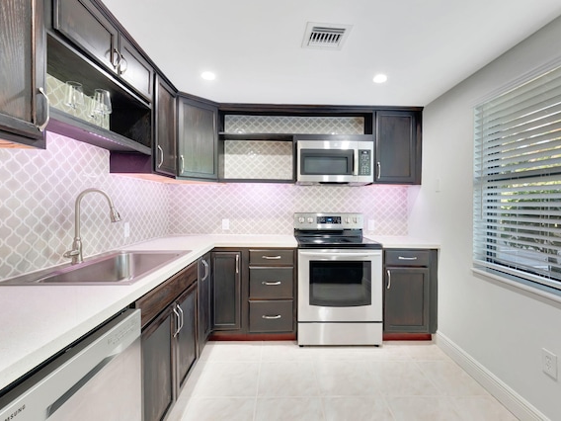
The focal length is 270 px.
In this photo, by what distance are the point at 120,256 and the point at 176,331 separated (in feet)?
2.26

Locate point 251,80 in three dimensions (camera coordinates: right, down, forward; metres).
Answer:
(-0.23, -1.06, 2.25)

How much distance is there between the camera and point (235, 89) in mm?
2448

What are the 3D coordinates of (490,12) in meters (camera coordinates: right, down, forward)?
(1.09, -1.03, 1.37)

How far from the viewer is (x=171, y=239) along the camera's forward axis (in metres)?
2.69

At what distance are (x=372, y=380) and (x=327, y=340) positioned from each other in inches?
21.4

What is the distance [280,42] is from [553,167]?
171cm

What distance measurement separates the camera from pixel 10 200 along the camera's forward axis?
134cm

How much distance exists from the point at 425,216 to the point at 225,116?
7.70 ft

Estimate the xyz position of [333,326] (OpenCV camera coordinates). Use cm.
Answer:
(48, 106, 247)

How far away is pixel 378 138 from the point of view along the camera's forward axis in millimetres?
2784

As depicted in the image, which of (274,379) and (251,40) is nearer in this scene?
(251,40)

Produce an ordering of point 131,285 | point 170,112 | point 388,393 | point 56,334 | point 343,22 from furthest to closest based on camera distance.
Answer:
1. point 170,112
2. point 388,393
3. point 343,22
4. point 131,285
5. point 56,334

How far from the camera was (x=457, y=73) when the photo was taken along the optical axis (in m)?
2.01

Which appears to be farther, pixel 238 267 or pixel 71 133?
pixel 238 267

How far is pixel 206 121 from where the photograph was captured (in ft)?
8.96

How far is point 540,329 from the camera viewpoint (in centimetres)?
147

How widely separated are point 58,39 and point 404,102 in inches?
103

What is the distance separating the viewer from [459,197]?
216 cm

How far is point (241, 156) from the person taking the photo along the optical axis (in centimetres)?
304

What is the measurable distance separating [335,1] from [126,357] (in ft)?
6.12

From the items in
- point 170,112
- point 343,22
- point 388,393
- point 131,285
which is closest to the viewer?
point 131,285
